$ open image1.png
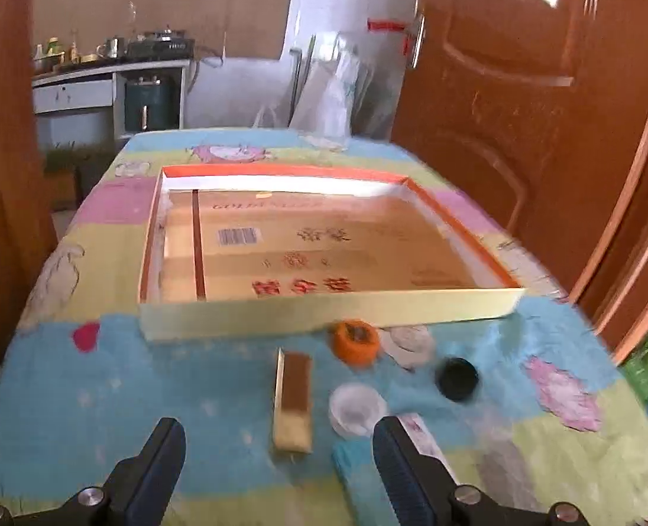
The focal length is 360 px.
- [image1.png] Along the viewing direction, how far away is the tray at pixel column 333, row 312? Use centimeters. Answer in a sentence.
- The tray at pixel column 333, row 312 lies at roughly 22.9 cm from the camera.
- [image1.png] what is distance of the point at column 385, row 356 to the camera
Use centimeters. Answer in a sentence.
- The estimated depth of the point at column 385, row 356 from the camera is 23.2 cm.
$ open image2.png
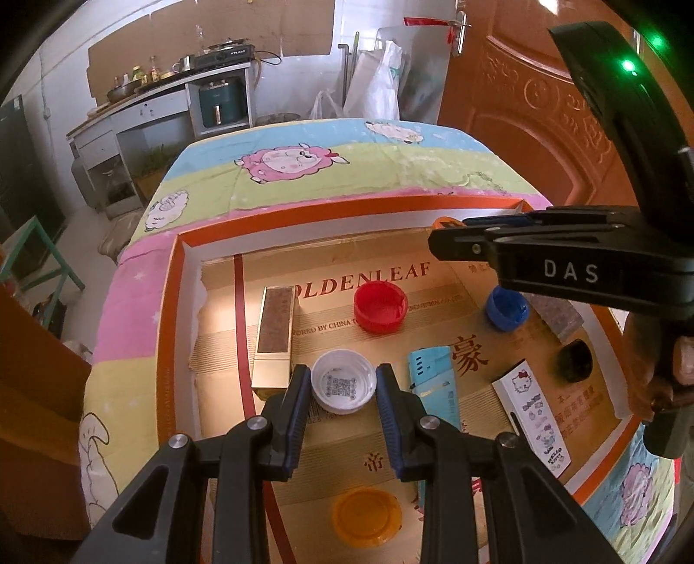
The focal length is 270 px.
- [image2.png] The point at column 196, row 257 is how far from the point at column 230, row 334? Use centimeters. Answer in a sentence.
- Measured point to point, the point at column 230, row 334 and the point at column 196, row 257 are 6.8 cm apart.
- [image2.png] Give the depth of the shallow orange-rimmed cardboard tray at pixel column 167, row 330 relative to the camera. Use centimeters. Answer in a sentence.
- The shallow orange-rimmed cardboard tray at pixel column 167, row 330 is at a depth of 11.8 cm.
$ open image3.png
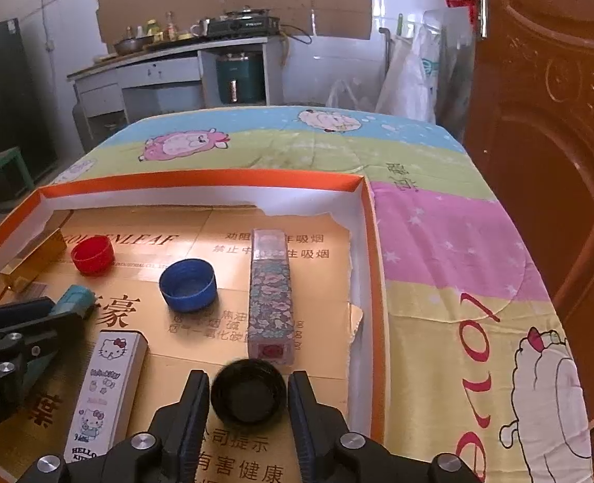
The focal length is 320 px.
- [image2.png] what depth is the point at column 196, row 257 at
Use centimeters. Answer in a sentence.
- The point at column 196, row 257 has a depth from the camera of 16.7 cm.
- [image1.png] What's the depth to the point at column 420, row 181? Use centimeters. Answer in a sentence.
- The distance between the lens and the point at column 420, row 181 is 58.1 cm.
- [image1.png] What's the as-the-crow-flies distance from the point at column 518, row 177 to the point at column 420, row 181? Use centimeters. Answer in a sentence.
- The 3D distance between the point at column 518, row 177 and the point at column 420, row 181 comes to 32.5 cm.
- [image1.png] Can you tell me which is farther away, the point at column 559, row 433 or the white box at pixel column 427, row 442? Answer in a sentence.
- Between the point at column 559, row 433 and the white box at pixel column 427, row 442, the one lying at greater depth is the point at column 559, row 433.
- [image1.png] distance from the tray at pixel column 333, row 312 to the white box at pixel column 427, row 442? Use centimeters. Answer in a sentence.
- Measured point to point, the tray at pixel column 333, row 312 and the white box at pixel column 427, row 442 are 9.9 cm apart.
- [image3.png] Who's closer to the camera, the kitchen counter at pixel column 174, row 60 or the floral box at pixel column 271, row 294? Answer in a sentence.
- Of the floral box at pixel column 271, row 294 and the kitchen counter at pixel column 174, row 60, the one nearer the lens is the floral box.
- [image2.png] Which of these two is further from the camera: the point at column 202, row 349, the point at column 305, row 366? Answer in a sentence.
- When the point at column 202, row 349 and the point at column 305, row 366 are compared by camera distance, the farther is the point at column 202, row 349.
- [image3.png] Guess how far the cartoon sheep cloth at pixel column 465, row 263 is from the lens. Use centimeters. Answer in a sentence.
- The depth of the cartoon sheep cloth at pixel column 465, row 263 is 20.4 cm.
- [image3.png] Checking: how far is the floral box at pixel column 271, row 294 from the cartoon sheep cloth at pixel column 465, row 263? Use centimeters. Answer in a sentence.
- Taking depth into account, the floral box at pixel column 271, row 294 and the cartoon sheep cloth at pixel column 465, row 263 are 14.5 cm apart.
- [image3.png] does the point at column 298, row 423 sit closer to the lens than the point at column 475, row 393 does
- yes
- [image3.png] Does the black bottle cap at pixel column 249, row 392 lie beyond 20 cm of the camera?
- no
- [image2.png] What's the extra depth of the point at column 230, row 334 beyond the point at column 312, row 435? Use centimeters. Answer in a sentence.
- The depth of the point at column 230, row 334 exceeds that of the point at column 312, row 435 by 2.9 cm.
